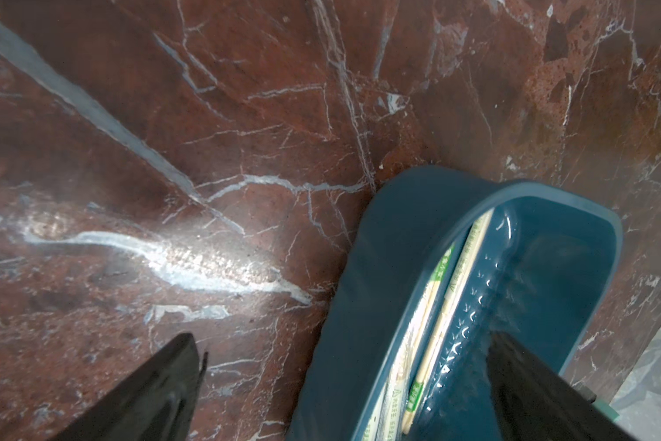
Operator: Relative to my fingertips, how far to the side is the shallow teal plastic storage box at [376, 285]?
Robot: 17mm to the right
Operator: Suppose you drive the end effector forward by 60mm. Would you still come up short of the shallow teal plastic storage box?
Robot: no
